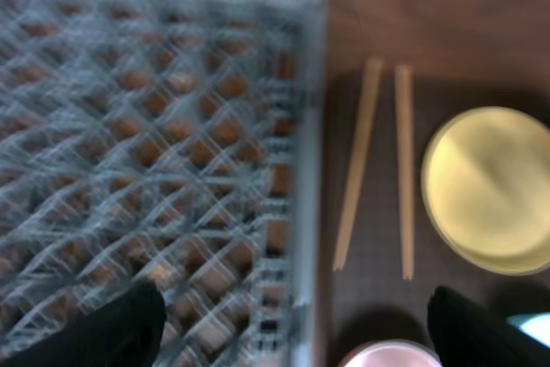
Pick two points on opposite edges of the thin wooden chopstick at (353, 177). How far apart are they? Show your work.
Physical span: about 25.5 cm
Edges: (337, 270), (375, 58)
Span in the image = sqrt((375 - 337)^2 + (270 - 58)^2) = 215 px
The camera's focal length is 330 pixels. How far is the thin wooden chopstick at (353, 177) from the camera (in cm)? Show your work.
Distance = focal length * physical span / span in the image = 330 * 25.5 / 215 = 39.1 cm
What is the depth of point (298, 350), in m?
0.247
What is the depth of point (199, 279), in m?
0.333
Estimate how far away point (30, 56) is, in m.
0.350
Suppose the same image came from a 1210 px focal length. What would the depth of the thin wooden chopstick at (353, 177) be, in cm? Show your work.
Distance = focal length * physical span / span in the image = 1210 * 25.5 / 215 = 143.5 cm
